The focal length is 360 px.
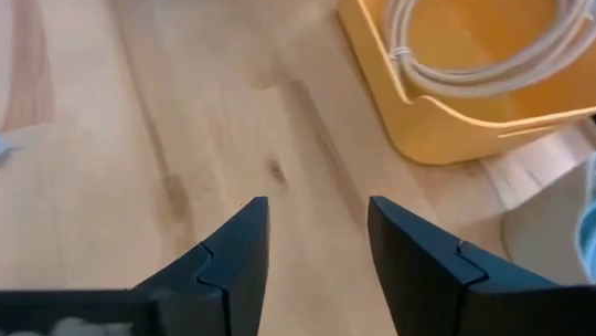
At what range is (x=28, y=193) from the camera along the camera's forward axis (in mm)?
217

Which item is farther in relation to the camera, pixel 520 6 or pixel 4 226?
pixel 520 6

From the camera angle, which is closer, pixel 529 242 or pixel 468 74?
pixel 529 242

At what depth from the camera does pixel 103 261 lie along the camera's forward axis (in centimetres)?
20.8

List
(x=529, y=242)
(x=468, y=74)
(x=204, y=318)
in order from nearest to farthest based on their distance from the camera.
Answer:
1. (x=204, y=318)
2. (x=529, y=242)
3. (x=468, y=74)

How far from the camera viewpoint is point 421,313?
3.00 inches

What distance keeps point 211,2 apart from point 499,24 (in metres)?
0.25

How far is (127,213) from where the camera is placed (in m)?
0.22

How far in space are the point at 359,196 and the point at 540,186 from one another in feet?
0.47

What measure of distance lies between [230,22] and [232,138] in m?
0.11

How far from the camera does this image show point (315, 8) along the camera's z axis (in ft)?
1.05

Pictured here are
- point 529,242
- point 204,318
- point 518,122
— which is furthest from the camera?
point 529,242

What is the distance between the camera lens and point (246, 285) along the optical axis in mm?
73

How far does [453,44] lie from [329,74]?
12.4 cm

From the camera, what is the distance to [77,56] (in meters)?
0.26

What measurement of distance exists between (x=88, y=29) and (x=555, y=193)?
13.53 inches

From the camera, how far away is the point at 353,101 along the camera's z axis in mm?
281

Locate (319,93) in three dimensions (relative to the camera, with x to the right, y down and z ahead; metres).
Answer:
(0.017, -0.058, 0.280)

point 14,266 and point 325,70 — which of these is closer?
point 14,266

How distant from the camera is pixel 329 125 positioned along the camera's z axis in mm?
269

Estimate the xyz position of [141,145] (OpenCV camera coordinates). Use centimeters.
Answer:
(-10.6, -1.5, 24.1)

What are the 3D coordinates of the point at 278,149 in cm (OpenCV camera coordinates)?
(-1.4, -1.3, 25.4)

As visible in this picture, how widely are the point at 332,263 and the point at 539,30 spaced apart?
0.761ft
